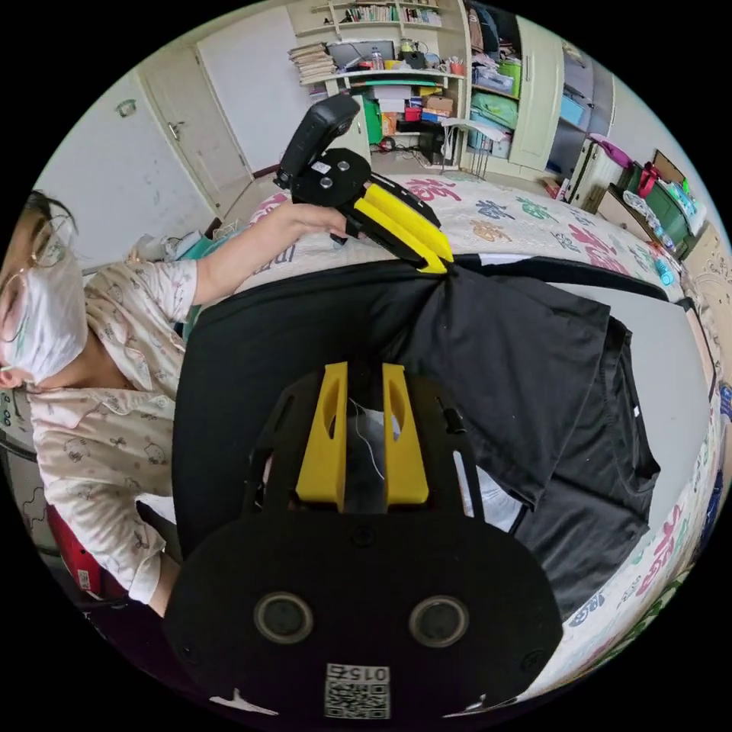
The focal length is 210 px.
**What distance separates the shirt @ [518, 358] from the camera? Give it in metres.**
0.229

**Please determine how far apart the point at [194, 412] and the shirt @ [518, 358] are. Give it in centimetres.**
47.3

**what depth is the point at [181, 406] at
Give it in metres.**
0.284

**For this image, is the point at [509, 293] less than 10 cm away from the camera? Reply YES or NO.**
NO

